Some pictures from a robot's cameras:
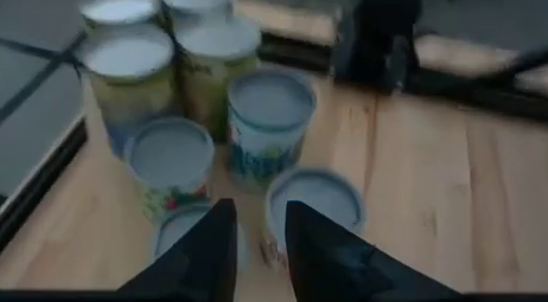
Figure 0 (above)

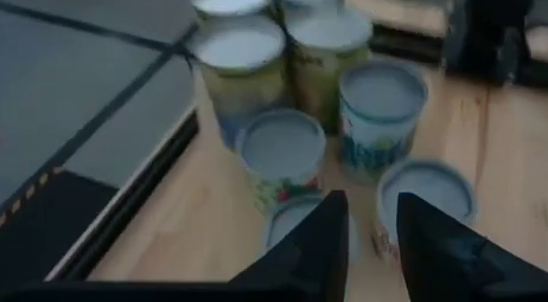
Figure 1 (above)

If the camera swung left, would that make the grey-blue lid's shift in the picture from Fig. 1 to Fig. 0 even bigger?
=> no
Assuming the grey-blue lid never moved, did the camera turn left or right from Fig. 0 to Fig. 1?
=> left
